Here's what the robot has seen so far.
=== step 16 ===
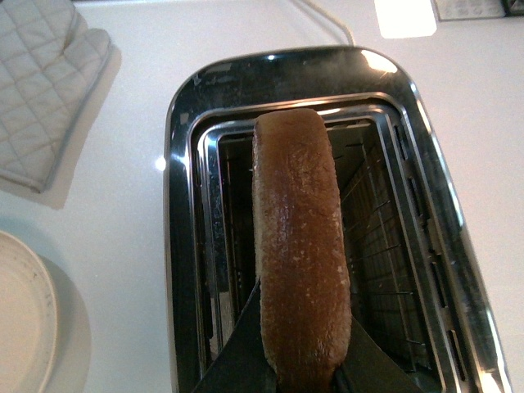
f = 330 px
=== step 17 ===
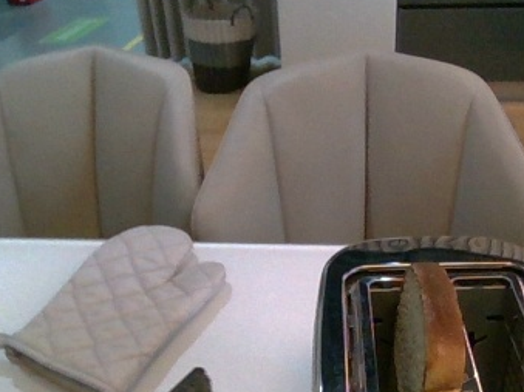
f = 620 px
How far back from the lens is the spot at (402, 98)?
888mm.

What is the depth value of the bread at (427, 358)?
275mm.

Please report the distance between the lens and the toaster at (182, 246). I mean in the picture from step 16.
162mm.

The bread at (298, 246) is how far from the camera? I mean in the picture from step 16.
66mm.

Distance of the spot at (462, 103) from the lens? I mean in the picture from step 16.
403mm.

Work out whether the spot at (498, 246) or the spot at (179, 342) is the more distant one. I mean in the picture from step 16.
The spot at (498, 246).

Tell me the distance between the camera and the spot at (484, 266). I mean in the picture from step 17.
386mm.

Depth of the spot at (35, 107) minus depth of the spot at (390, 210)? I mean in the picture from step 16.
180mm.

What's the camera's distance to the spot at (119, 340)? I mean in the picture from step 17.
588mm.

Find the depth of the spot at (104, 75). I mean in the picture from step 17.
1022mm.

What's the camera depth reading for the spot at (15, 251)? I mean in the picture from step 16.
333mm.

